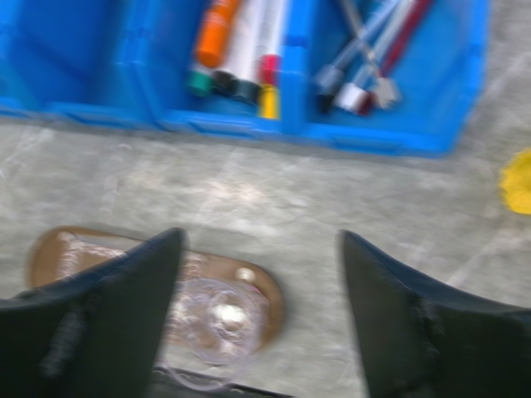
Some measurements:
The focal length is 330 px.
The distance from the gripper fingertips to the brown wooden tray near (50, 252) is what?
0.352 meters
